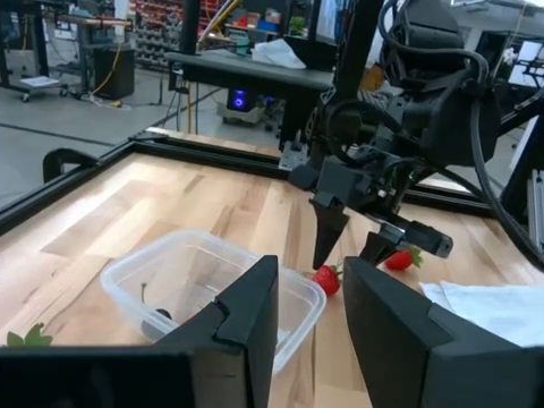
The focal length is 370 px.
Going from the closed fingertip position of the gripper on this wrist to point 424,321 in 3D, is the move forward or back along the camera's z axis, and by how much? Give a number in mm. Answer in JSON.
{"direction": "back", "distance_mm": 44}

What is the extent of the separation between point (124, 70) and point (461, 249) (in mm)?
3664

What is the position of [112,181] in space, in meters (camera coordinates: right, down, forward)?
(-0.244, -0.034, 0.567)

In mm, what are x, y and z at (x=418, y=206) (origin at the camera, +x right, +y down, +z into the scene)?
(276, 5, 683)

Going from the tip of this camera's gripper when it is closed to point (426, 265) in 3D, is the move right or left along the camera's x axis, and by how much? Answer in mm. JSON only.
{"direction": "right", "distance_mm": 202}

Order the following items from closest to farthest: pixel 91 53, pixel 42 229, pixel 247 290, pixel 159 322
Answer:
pixel 247 290 < pixel 159 322 < pixel 42 229 < pixel 91 53

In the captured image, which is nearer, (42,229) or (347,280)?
(347,280)

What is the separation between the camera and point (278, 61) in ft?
2.77

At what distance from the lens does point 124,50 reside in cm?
343.7

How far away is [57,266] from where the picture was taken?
376 millimetres

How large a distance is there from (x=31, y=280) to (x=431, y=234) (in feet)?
1.27

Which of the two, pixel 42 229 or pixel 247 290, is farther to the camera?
pixel 42 229

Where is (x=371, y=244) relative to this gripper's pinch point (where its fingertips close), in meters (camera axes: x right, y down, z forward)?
(0.087, 0.020, 0.255)

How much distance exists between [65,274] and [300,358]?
0.25 metres

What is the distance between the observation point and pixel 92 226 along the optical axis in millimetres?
450

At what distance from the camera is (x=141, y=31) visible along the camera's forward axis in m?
3.59

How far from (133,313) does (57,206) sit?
272 mm

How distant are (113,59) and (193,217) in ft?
11.47

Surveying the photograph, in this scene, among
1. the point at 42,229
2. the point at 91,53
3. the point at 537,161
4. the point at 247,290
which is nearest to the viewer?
the point at 247,290

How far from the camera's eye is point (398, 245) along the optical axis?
1.139 feet

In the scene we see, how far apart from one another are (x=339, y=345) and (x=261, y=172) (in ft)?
1.30

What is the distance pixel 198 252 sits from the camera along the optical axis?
1.260 ft

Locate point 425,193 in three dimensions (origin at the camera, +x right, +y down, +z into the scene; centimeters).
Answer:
(29.5, -2.1, 69.7)

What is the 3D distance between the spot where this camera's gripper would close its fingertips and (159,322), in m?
0.20

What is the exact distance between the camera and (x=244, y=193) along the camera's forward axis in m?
0.60

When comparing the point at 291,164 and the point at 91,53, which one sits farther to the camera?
the point at 91,53

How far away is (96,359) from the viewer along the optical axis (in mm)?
35
